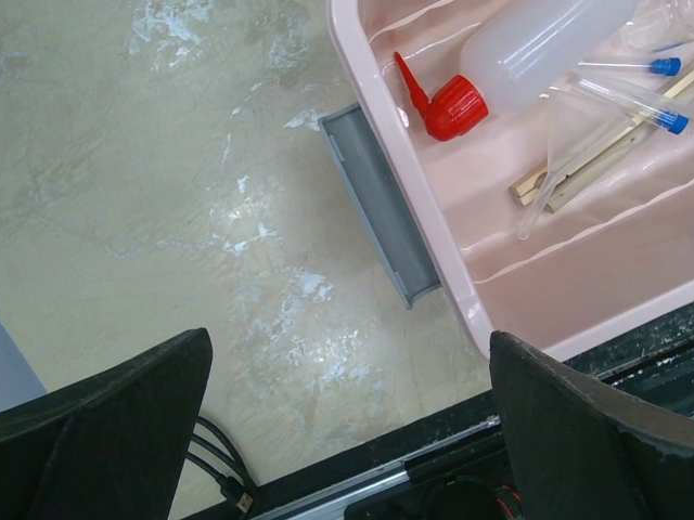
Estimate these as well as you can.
If you stood behind the camera looking the way it points, which hand would be on the side of the lid at x=455, y=108: left or right?
Right.
To separate the lid at x=455, y=108 from the gripper, is it good advice to move the lid at x=455, y=108 toward the camera image's right?
Yes.
If the gripper is at the image centre, which way, right or left, must it move in the image to get away from the bottle at x=539, y=37?
Left.
